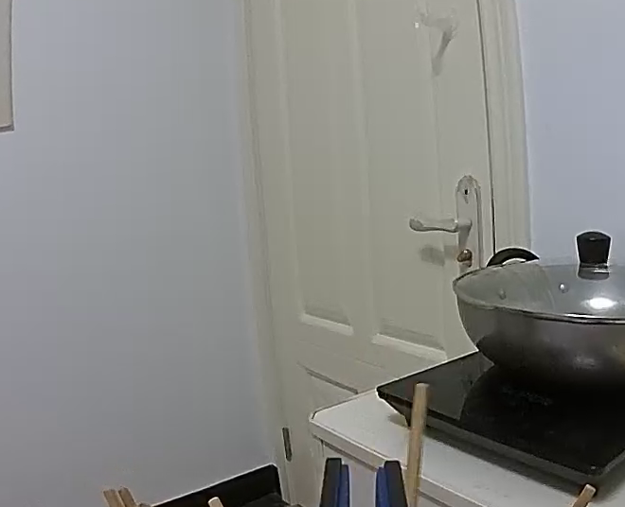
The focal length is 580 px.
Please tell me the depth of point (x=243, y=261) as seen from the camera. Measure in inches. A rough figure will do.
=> The z-distance from the camera to point (x=243, y=261) is 69 inches.
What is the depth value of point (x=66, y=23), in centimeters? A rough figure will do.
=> The camera is separated from point (x=66, y=23) by 143 centimeters.
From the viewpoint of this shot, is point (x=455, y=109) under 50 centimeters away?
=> no
